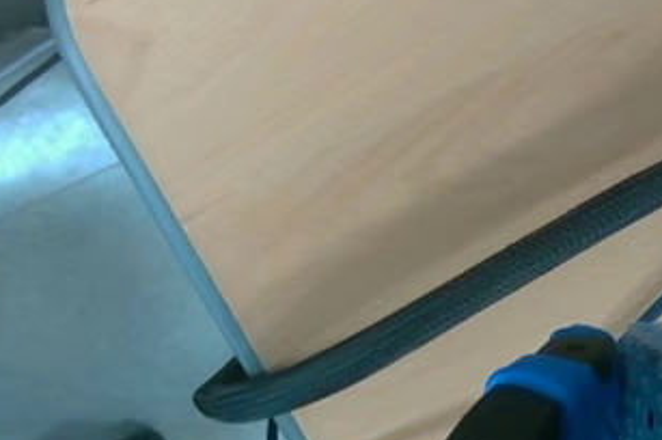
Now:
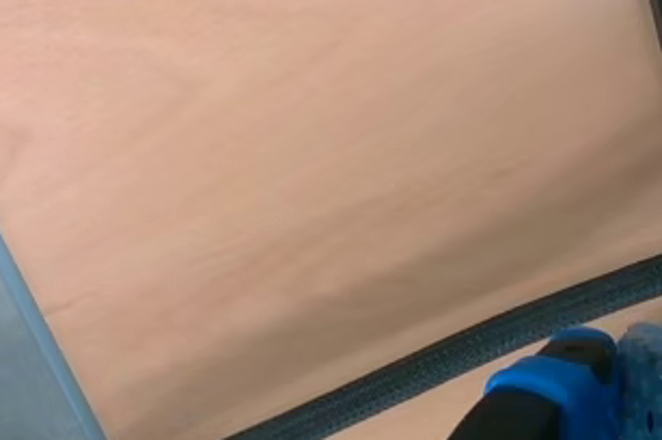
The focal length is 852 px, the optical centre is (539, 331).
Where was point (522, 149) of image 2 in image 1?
[636, 10]
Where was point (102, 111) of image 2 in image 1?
[219, 7]
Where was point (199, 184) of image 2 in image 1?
[319, 75]
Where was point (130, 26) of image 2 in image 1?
out of view
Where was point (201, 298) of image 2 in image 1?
[329, 192]
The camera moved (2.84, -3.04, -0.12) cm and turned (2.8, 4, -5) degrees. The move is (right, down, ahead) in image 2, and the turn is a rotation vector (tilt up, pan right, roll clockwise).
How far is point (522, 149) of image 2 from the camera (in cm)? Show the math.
Same point in image 1: (636, 10)
Lens distortion: small
With the camera's turn undone = (636, 10) rotated by (-2.8, -4, 5) degrees = (600, 65)
Shift in y = 65 − 149 = -84 px
Pixels from centre = 65 − 331 = -266 px
Depth = (focal length × move down − pixels from centre × move ahead) / shift = (852 × (-3.04) − (-266) × (-0.12)) / (-84) = (-2590.08 − 31.92) / (-84) = -2622 / (-84) = 31.2 cm
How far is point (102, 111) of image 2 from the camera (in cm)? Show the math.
Same point in image 1: (219, 7)
Lens distortion: small
With the camera's turn undone = (219, 7) rotated by (-2.8, -4, 5) degrees = (184, 16)
Shift in y = 16 − 111 = -95 px
Pixels from centre = 16 − 331 = -315 px
Depth = (focal length × move down − pixels from centre × move ahead) / shift = (852 × (-3.04) − (-315) × (-0.12)) / (-95) = (-2590.08 − 37.8) / (-95) = -2627.88 / (-95) = 27.7 cm
